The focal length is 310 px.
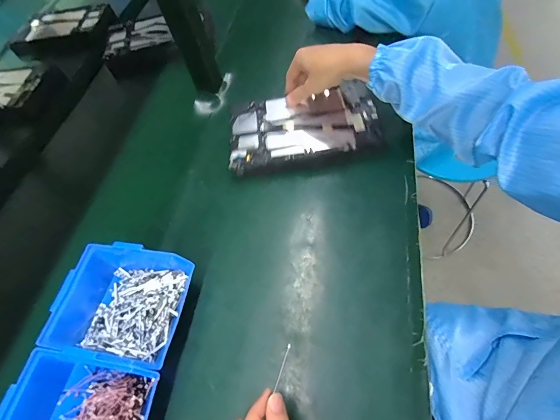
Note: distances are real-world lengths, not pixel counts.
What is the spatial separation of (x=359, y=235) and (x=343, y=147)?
143 mm

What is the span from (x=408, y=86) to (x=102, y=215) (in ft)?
1.664

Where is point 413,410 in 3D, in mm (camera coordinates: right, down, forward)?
(135, 202, 318)

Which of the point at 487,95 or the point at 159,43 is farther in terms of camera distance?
the point at 159,43

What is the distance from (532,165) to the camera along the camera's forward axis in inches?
13.07

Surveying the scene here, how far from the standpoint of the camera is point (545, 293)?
3.300 ft

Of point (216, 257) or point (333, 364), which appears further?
point (216, 257)

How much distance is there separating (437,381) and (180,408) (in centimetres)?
32.8

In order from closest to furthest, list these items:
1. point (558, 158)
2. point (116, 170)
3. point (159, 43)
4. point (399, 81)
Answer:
point (558, 158) < point (399, 81) < point (116, 170) < point (159, 43)

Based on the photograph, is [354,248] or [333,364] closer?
[333,364]

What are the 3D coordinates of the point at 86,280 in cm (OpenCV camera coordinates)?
(-25.0, 9.1, 40.6)

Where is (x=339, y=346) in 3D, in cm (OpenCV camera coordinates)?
(6.7, 15.4, 35.5)

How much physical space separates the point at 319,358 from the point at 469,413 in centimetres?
20.9

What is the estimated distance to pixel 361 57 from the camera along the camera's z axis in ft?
1.413

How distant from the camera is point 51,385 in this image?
346mm

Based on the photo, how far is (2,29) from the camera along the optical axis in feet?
3.813

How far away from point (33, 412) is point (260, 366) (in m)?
0.240

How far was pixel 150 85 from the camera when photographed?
2.466 feet

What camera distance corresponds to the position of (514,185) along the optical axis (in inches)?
13.93

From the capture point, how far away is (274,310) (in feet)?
1.289

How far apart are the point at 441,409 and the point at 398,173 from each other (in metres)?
0.316

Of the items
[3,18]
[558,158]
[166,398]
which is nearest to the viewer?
[558,158]

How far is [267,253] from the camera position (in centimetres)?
42.8
